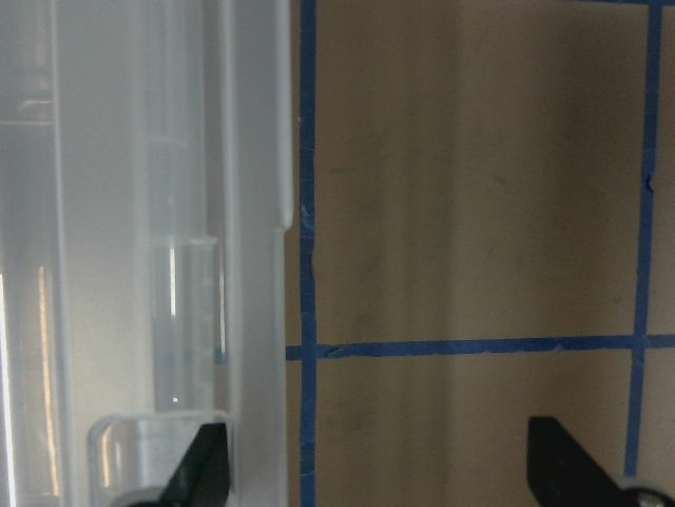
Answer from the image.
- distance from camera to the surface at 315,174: 313 millimeters
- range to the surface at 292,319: 320 millimeters
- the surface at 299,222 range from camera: 315 millimeters
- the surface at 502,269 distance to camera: 332 millimeters
